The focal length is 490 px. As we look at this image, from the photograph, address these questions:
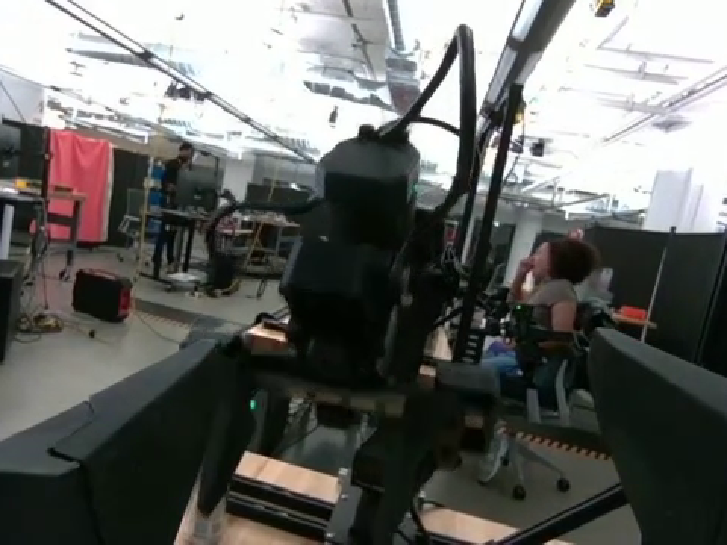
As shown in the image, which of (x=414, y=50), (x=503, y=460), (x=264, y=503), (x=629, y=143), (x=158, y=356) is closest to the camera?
(x=264, y=503)

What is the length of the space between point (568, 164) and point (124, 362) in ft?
14.927

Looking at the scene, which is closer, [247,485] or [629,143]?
[247,485]

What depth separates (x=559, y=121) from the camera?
16.809 ft

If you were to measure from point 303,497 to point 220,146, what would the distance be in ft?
17.445

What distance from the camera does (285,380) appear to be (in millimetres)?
288

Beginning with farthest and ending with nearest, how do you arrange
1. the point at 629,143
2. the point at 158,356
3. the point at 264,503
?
1. the point at 629,143
2. the point at 158,356
3. the point at 264,503

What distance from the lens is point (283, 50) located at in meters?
5.198

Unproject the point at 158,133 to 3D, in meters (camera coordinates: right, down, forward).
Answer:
(-2.301, -1.552, 5.383)

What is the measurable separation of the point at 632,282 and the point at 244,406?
13.177ft

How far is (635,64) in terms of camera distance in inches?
166.24

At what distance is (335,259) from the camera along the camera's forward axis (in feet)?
0.849

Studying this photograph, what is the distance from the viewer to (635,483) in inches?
3.80

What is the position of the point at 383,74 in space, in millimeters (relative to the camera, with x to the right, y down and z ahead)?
(214, -2120, 5288)

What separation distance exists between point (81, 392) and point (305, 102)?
3.956 m

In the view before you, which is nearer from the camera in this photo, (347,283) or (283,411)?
(347,283)

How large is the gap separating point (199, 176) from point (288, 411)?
3.697 m

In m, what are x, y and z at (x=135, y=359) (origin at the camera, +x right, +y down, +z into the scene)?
(-1.615, 0.617, 3.383)

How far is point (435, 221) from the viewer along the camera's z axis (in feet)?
1.169

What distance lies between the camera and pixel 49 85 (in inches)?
195.21

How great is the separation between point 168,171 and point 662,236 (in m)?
4.648

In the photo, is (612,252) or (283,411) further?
(612,252)

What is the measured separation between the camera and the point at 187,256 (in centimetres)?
542.8
